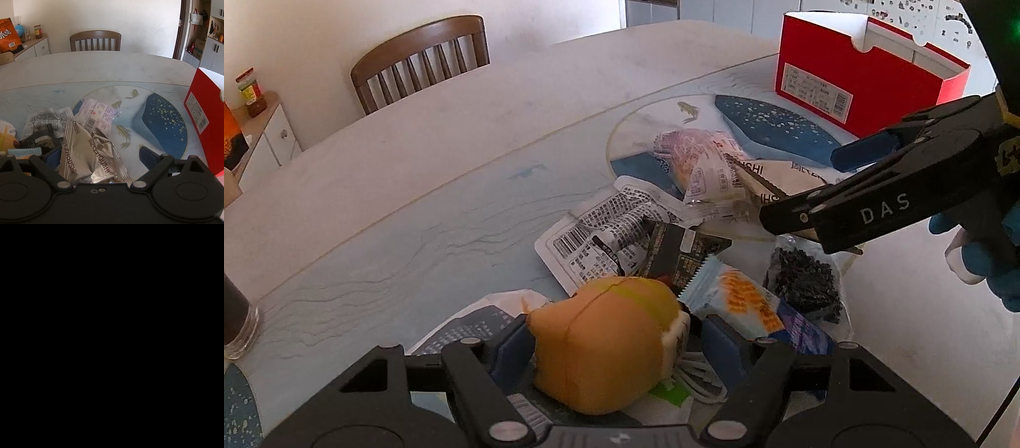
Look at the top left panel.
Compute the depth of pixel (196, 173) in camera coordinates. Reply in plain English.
Around 5.6 centimeters.

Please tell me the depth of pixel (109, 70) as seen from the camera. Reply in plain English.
40.7 centimeters from the camera.

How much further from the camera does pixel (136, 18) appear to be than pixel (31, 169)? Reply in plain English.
My estimate is 86.3 centimeters.

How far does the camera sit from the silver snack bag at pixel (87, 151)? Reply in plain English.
Somewhere near 13.6 centimeters.

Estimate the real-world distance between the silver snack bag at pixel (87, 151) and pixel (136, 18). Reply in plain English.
approx 123.2 centimeters

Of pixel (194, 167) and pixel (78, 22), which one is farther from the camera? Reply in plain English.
Pixel (78, 22).

